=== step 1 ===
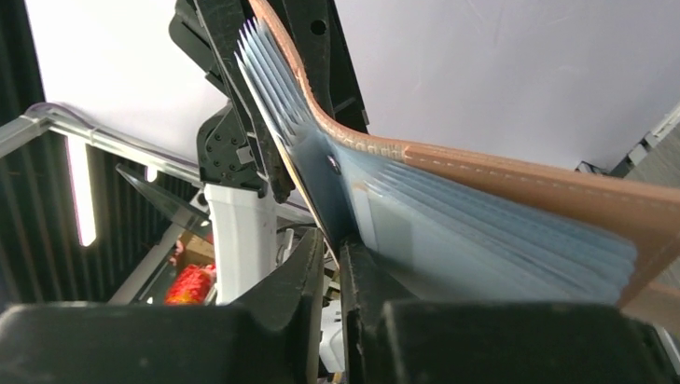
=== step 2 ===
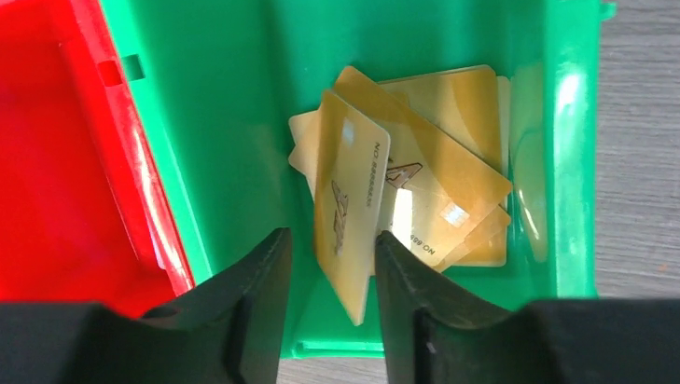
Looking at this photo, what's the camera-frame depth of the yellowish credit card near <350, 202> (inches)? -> ~6.9 in
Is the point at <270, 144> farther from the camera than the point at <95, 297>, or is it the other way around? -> The point at <95, 297>
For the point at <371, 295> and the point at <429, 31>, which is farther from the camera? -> The point at <371, 295>
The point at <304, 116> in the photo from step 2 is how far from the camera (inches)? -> ~7.4 in
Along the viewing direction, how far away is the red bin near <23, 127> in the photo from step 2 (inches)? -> ~7.9 in
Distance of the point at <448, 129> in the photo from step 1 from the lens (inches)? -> ~24.9 in
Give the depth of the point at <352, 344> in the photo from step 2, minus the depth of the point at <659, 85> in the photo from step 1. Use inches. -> -13.9 in
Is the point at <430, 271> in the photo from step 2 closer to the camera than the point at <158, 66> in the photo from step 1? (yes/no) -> Yes
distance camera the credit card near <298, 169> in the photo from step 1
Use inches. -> ~5.3 in
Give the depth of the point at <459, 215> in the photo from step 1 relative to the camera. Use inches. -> ~4.0 in
